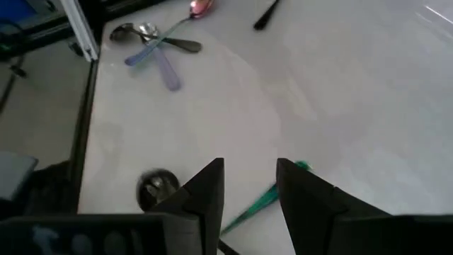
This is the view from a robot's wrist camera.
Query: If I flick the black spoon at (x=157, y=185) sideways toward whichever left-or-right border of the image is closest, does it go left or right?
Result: left
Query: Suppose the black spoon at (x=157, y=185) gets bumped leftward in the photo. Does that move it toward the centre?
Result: no
